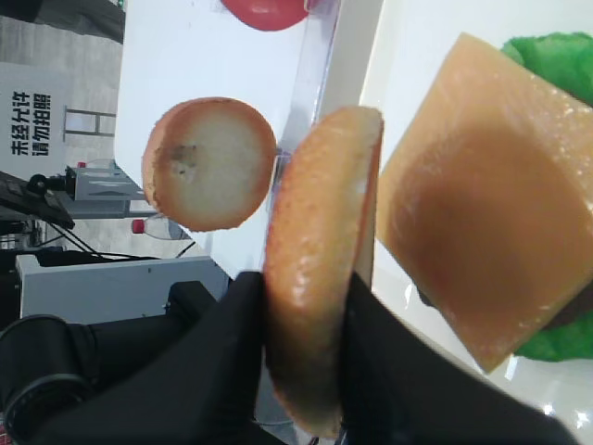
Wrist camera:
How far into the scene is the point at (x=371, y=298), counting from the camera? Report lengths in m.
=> 0.101 m
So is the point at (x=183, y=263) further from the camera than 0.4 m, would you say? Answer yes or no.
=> Yes
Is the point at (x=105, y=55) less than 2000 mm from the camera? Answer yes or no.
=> No
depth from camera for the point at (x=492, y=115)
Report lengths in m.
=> 0.157 m
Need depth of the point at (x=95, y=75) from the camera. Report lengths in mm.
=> 3557 mm
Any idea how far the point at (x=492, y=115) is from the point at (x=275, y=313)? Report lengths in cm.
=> 10.4 cm
